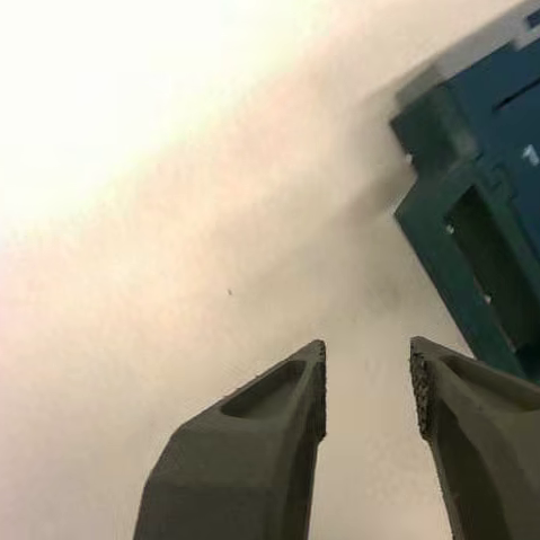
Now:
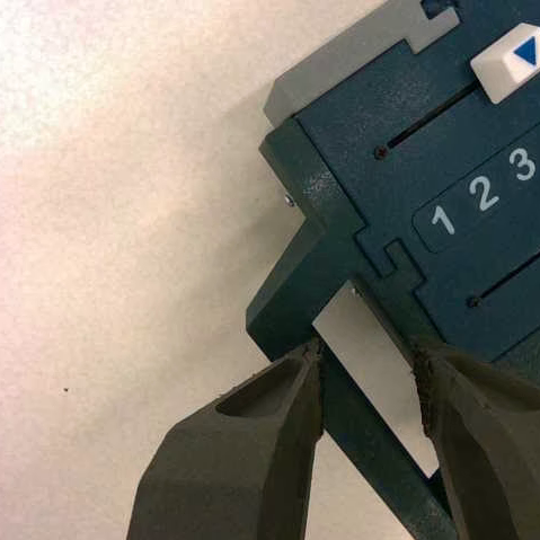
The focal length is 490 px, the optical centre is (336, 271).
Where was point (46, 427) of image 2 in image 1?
[220, 323]
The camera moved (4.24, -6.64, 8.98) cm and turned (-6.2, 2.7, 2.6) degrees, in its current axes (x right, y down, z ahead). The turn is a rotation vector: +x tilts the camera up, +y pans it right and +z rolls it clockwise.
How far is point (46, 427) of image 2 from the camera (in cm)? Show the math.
Match in image 1: (220, 323)
Lens distortion: small
Without the rotation = (220, 323) rotated by (6.2, -2.7, -2.6) degrees = (197, 276)
Parallax in x = 197 − 46 = 151 px
Pixels from centre = 197 − 336 = -139 px
Depth = (focal length × move right − pixels from centre × move ahead) / parallax = (490 × 4.24 − (-139) × 8.98) / 151 = (2077.6 − (-1248.22)) / 151 = 3325.82 / 151 = 22.0 cm
